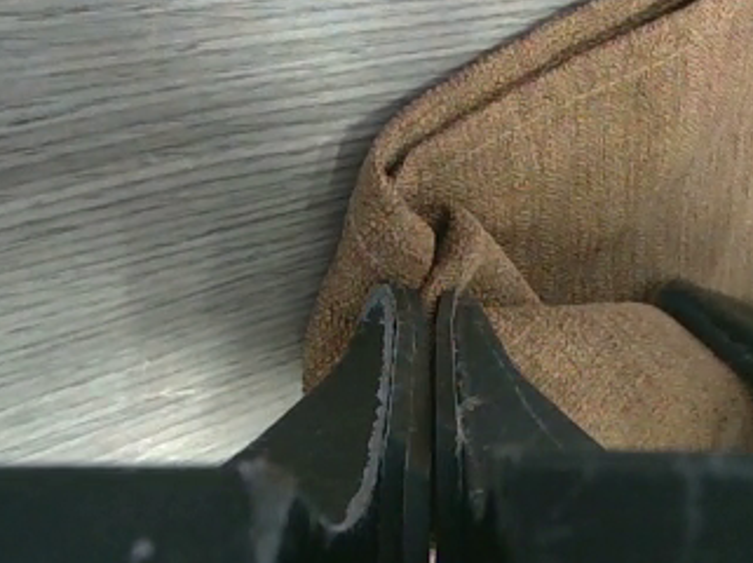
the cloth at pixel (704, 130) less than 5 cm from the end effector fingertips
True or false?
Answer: false
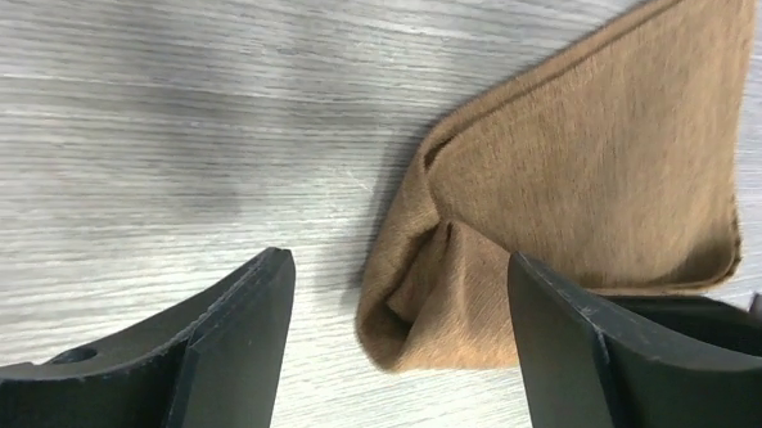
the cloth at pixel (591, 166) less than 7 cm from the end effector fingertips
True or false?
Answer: false
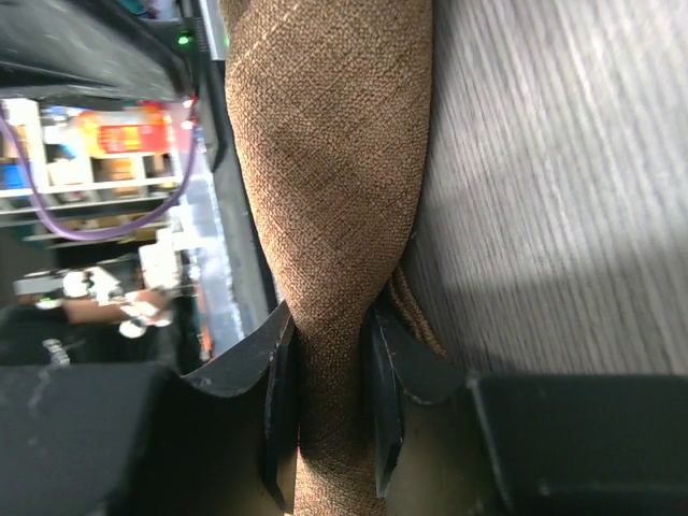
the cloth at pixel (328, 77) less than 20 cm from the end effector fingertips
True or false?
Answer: true
